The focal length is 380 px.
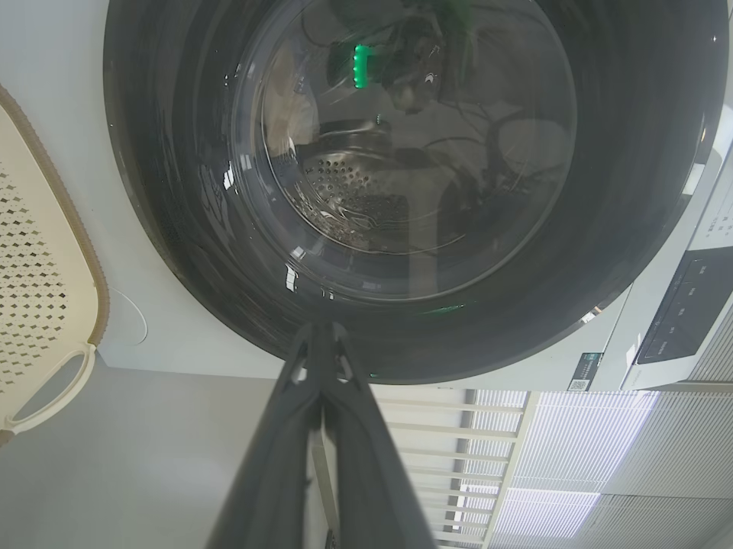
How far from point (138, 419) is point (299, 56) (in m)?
0.634

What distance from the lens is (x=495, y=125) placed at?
1.011 feet

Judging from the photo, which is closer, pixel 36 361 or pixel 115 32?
pixel 115 32

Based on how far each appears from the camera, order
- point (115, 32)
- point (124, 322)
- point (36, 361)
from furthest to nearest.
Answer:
point (124, 322) > point (36, 361) > point (115, 32)

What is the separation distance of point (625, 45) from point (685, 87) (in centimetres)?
4.5

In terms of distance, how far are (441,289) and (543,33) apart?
0.223 meters

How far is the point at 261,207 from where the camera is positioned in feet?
1.143

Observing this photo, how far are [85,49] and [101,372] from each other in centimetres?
45.1

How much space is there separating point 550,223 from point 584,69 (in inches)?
4.71

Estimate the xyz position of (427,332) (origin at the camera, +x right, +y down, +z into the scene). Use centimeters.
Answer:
(6.0, 6.0, 39.1)

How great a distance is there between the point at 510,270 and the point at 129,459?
65.4cm

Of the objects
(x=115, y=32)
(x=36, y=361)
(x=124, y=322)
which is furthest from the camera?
(x=124, y=322)

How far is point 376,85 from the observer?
0.982 ft

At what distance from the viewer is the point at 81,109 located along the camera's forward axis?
31.6 cm

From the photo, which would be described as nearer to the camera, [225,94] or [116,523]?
[225,94]

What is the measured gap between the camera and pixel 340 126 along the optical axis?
31.6 cm

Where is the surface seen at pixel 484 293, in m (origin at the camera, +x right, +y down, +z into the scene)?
(0.112, 0.018, 0.374)

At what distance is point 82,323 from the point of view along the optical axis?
37.2 cm

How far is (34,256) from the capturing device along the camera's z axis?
1.184 feet

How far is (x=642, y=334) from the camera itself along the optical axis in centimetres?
41.1

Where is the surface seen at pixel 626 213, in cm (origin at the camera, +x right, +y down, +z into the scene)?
(19.9, -4.8, 30.2)

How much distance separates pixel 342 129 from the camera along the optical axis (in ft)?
1.043

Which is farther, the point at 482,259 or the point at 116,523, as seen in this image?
the point at 116,523
